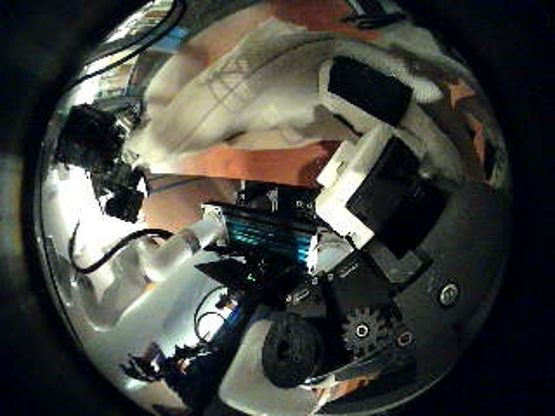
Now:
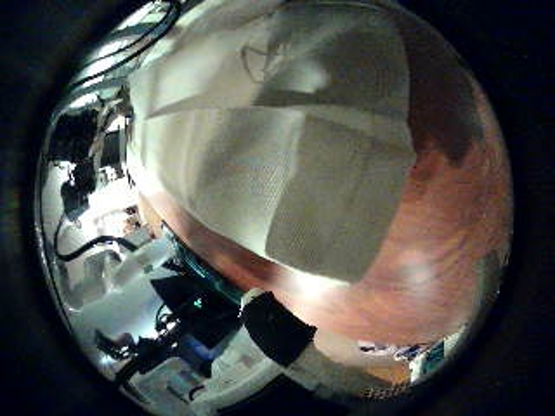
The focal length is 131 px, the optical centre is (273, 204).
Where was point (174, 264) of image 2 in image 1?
[219, 246]
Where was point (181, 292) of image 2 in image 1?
[230, 271]
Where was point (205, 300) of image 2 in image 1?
[259, 270]
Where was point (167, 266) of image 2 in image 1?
[212, 248]
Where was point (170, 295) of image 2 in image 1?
[221, 273]
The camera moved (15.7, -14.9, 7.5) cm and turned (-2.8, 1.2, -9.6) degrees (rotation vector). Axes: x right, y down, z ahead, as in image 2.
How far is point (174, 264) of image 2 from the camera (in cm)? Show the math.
Same point in image 1: (219, 246)
Lens distortion: too large to triangulate
Depth ≈ 45.2 cm
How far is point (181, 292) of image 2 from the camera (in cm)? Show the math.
Same point in image 1: (230, 271)
Lens distortion: too large to triangulate
Depth ≈ 39.5 cm
